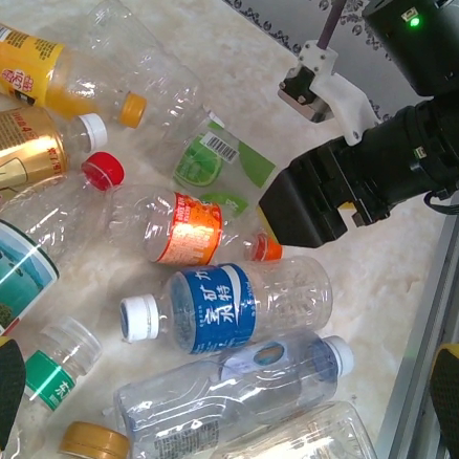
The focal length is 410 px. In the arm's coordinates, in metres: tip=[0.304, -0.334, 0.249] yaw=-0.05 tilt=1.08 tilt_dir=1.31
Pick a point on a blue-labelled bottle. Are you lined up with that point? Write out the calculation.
Blue-labelled bottle: pixel (213, 307)
Where the gripper would land if lowered straight down: (110, 435)
Gap right in the image ≈ 0.054 m
Gap up in the image ≈ 0.078 m
Image right, in the arm's axes = (cos(yaw), sin(yaw)) = (cos(-0.05), sin(-0.05)) = (0.999, -0.050)
Image up, in the arm's axes = (-sin(yaw), cos(yaw)) = (0.050, 0.999)
Move = gap right × image right + gap up × image up = 0.054 × (0.999, -0.050) + 0.078 × (0.050, 0.999) = (0.058, 0.075) m
Target = tip + move = (0.304, -0.334) + (0.058, 0.075) = (0.362, -0.259) m
Length of the move = √(0.058² + 0.075²) = 0.095 m
Lined up (within 0.02 m)? 0.095 ≥ 0.02, so no
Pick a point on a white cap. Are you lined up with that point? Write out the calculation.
White cap: pixel (138, 309)
Where the gripper would land if lowered straight down: (110, 435)
Gap right in the image ≈ 0.006 m
Gap up in the image ≈ 0.075 m
Image right, in the arm's axes = (cos(yaw), sin(yaw)) = (cos(-0.05), sin(-0.05)) = (0.999, -0.050)
Image up, in the arm's axes = (-sin(yaw), cos(yaw)) = (0.050, 0.999)
Move = gap right × image right + gap up × image up = 0.006 × (0.999, -0.050) + 0.075 × (0.050, 0.999) = (0.010, 0.075) m
Target = tip + move = (0.304, -0.334) + (0.010, 0.075) = (0.314, -0.259) m
Length of the move = √(0.010² + 0.075²) = 0.076 m
Lined up (within 0.02 m)? 0.076 ≥ 0.02, so no
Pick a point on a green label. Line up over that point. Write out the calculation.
Green label: pixel (49, 383)
Where the gripper would land if lowered straight down: (110, 435)
Gap right in the image ≈ -0.040 m
Gap up in the image ≈ 0.025 m
Image right, in the arm's axes = (cos(yaw), sin(yaw)) = (cos(-0.05), sin(-0.05)) = (0.999, -0.050)
Image up, in the arm's axes = (-sin(yaw), cos(yaw)) = (0.050, 0.999)
Move = gap right × image right + gap up × image up = -0.040 × (0.999, -0.050) + 0.025 × (0.050, 0.999) = (-0.039, 0.027) m
Target = tip + move = (0.304, -0.334) + (-0.039, 0.027) = (0.265, -0.307) m
Length of the move = √((-0.039)² + 0.027²) = 0.047 m
Lined up already (within 0.02 m)? 0.047 ≥ 0.02, so no
